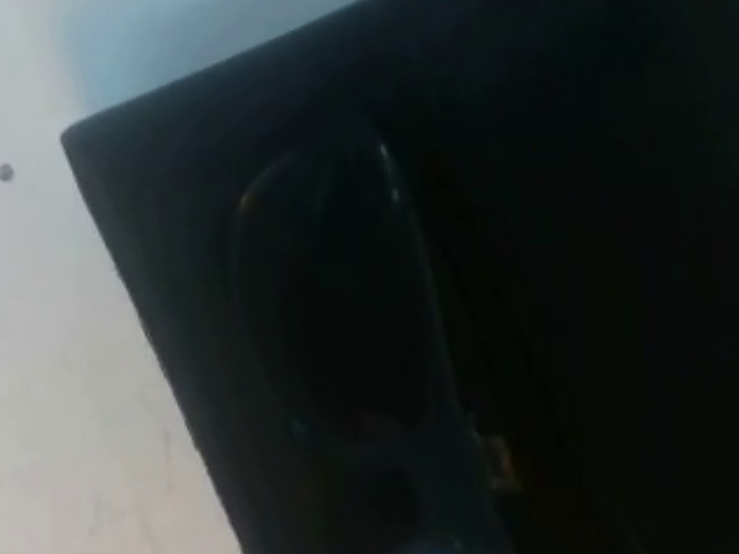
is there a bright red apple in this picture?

no, there's no apple in view.

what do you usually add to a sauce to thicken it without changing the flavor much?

a cornstarch slurry

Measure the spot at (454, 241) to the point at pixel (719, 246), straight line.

approximately 4.4 cm

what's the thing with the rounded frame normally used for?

helping someone see

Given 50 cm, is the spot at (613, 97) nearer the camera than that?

yes

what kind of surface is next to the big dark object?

the big dark object is next to a pale, whitish surface.

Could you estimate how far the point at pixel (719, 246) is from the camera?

approximately 22.6 cm

